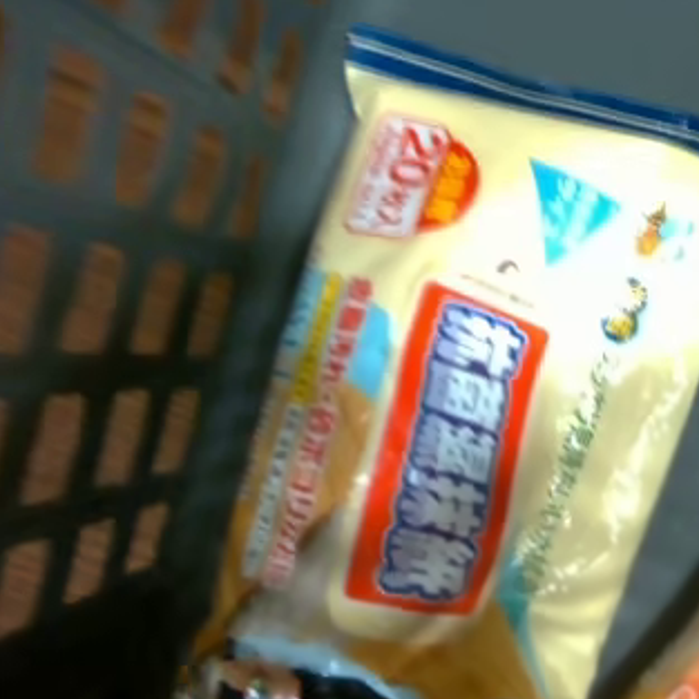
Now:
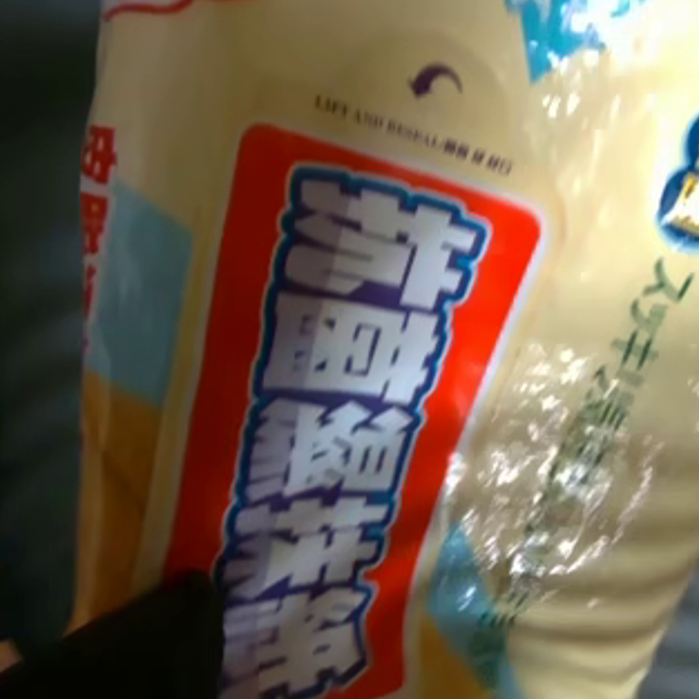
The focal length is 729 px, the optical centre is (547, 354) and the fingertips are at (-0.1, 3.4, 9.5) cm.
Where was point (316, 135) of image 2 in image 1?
[455, 288]
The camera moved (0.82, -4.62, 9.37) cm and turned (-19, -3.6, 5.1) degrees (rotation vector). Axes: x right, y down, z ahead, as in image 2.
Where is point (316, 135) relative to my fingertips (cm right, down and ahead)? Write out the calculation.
In image 1: (455, 288)
Lens distortion: small
Without the rotation = (455, 288) rotated by (19, 3.6, -5.1) degrees = (478, 36)
Disparity in x = 478 - 316 = 162 px
Pixels from centre = 478 - 547 = -69 px
Depth = (focal length * move right - pixels from centre * move ahead) / disparity = (729 * 0.82 - (-69) * 9.37) / 162 = (597.78 - (-646.53)) / 162 = 1244.31 / 162 = 7.7 cm
Right of the camera = (x - centre x) * depth / focal length = (316 - 547) * 7.7 / 729 = -2.4 cm
Down from the camera = (y - centre y) * depth / focal length = (135 - 354) * 7.7 / 729 = -2.3 cm
From the fingertips = (right, down, depth) - fingertips = (-2.4, -2.3, 7.7) - (-0.1, 3.4, 9.5) = (-2.3, -5.7, -1.8) cm
Between the fingers? no
